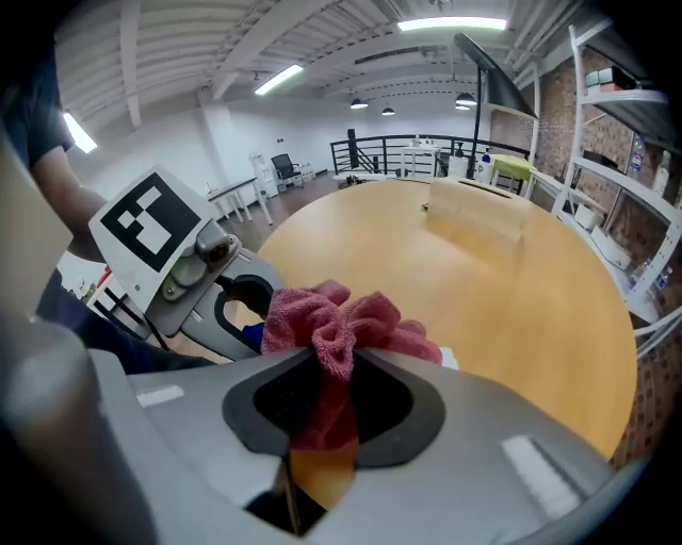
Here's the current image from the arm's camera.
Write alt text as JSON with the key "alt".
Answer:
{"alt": "Wide-angle view of a gripper holding a reddish cloth above a round wooden table"}
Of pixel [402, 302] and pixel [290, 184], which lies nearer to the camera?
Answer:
pixel [402, 302]
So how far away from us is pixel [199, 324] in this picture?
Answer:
9.6 cm
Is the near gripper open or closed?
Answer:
The near gripper is closed on the cloth.
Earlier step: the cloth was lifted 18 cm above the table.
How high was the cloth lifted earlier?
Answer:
18 cm
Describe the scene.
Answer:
A gripper holds a crumpled pinkish-red cloth over a round wooden table in a large, bright room. A second gripper-like device with a black-and-white marker is on the left, beside a person's arm. White shelves and a brick wall are on the right, with a black railing in the background.
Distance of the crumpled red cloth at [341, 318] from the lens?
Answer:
10.3 cm
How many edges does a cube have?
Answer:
A cube has 12 edges.
